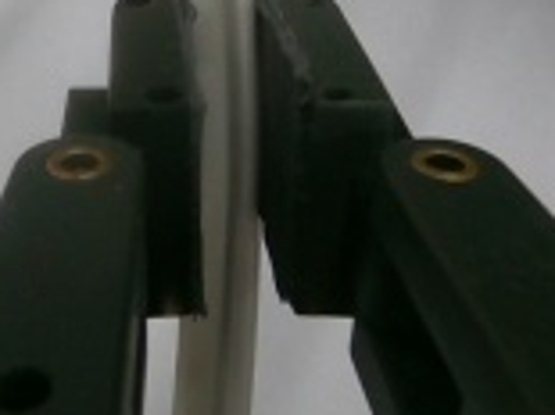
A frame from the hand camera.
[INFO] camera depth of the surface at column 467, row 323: 63 millimetres.
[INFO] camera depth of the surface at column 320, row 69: 89 millimetres.
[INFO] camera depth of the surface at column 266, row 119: 98 millimetres.
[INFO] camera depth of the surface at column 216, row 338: 101 millimetres.
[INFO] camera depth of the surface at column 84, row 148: 78 millimetres.
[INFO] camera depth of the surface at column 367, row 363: 87 millimetres.
